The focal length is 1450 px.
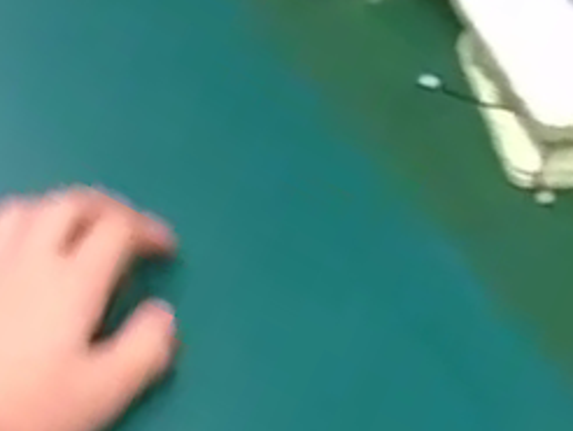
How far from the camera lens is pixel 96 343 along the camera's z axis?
1.870 feet

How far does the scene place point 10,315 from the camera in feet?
1.844

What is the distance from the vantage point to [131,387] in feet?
1.864

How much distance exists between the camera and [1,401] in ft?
1.730

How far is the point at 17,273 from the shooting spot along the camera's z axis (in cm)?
58.4

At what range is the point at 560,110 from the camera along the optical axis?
28.99 inches

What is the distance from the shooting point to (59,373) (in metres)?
0.551

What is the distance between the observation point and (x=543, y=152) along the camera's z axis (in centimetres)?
73.8

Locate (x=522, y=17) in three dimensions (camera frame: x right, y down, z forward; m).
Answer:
(0.128, -0.107, 0.785)

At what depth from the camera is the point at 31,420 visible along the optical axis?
533 millimetres

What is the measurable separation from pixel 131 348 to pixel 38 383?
49 millimetres

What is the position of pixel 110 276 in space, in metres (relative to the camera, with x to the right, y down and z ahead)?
(-0.072, 0.025, 0.595)

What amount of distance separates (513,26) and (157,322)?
29.4 centimetres

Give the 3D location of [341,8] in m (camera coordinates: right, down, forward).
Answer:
(0.033, -0.126, 0.878)
